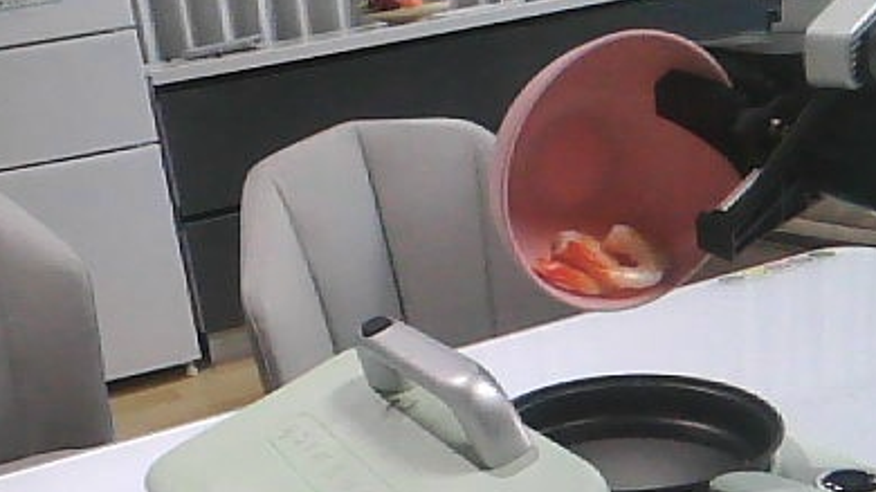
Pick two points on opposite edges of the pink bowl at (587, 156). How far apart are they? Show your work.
True size ≈ 12.7 cm
Opposite edges: (596, 42), (631, 307)
Size in pixels = √((631 − 596)² + (307 − 42)²) = 267 px
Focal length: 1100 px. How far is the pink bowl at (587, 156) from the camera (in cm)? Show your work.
Distance = focal length × true size ÷ size in pixels = 1100 × 12.7 ÷ 267 = 52.3 cm
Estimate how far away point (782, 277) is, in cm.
108.9
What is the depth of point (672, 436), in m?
0.654
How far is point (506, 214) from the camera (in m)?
0.547
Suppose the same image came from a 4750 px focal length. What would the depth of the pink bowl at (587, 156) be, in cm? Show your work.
Distance = focal length × true size ÷ size in pixels = 4750 × 12.7 ÷ 267 = 225.9 cm
